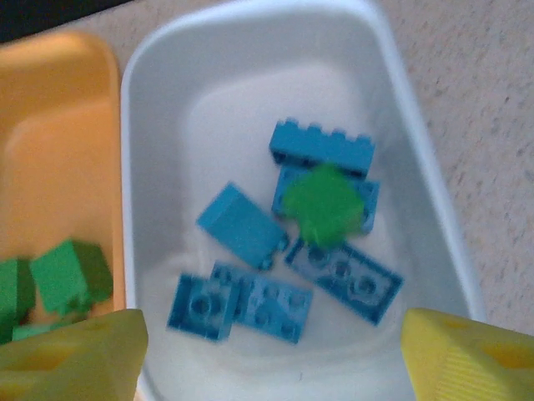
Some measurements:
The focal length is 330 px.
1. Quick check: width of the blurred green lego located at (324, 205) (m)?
0.038 metres, roughly.
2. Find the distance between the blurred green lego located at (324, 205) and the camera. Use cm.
About 18.6 centimetres from the camera.
